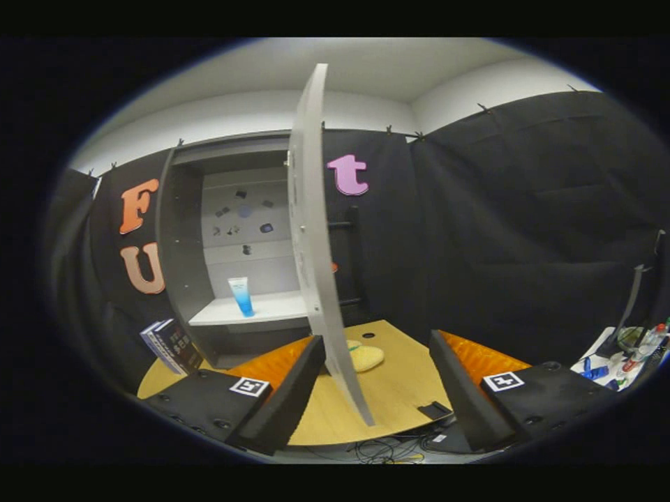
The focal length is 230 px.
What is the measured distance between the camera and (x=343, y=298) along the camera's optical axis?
0.99m

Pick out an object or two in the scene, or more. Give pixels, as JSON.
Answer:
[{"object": "open cabinet door", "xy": [314, 238]}, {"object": "round wooden table", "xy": [398, 390]}]

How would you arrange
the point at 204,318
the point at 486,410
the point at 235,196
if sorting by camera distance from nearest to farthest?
the point at 486,410 → the point at 204,318 → the point at 235,196

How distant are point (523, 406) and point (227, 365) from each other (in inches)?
30.35

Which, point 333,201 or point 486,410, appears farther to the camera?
point 333,201

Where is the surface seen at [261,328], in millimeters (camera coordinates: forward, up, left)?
(851, -350, 311)

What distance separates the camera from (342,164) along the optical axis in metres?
0.98

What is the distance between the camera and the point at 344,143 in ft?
3.22

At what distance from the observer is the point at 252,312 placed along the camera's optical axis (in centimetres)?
58.2

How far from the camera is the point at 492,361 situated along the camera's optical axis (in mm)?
79

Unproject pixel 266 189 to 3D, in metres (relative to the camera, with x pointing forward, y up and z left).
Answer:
(0.815, 0.266, 0.265)

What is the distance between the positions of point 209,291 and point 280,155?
591 mm

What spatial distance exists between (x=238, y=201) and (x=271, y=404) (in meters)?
0.85

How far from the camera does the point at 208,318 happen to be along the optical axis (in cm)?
56.9

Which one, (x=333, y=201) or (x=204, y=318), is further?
(x=333, y=201)

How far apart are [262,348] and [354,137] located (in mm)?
1119

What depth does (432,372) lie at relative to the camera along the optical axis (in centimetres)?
52.4

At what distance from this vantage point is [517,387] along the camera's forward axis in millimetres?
49
